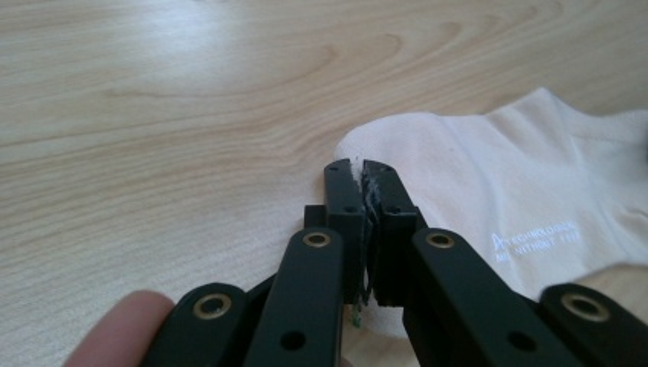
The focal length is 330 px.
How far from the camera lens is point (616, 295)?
4.95 inches

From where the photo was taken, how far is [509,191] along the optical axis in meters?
0.138

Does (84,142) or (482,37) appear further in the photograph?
(482,37)

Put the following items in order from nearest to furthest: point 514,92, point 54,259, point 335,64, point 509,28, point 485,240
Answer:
point 54,259 < point 485,240 < point 335,64 < point 514,92 < point 509,28

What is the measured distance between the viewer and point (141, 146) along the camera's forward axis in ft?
0.369

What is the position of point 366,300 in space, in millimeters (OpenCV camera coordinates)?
(11, 30, 86)

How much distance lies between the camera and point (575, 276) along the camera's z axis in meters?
0.121

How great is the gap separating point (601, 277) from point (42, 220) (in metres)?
0.196

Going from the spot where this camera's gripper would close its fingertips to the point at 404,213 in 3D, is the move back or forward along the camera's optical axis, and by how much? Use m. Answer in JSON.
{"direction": "back", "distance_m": 0.036}

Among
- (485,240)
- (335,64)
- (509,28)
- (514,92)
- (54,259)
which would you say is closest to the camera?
(54,259)

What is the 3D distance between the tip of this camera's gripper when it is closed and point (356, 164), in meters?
0.014

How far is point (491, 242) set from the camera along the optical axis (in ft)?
0.380

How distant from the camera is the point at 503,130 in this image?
16.4cm

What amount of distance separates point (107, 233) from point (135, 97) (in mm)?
52

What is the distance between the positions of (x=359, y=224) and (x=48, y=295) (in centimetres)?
8.4

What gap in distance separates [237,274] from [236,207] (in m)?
0.022

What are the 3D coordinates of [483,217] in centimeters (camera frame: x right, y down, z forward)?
(5.8, 1.2, 12.1)

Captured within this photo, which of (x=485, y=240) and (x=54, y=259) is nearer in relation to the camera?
(x=54, y=259)

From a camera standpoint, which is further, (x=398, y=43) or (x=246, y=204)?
(x=398, y=43)

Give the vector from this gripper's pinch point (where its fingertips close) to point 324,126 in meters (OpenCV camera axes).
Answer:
(-0.009, -0.031, 0.024)

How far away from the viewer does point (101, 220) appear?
0.323 ft

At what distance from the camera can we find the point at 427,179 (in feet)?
0.402

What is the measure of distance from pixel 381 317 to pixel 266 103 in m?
0.091

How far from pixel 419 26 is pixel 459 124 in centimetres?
7.0

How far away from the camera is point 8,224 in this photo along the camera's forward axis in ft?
0.302

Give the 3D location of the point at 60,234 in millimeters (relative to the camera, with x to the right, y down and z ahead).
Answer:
(-75, 15, 94)

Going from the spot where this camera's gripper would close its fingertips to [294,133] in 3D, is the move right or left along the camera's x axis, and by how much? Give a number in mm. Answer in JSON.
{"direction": "left", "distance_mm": 21}
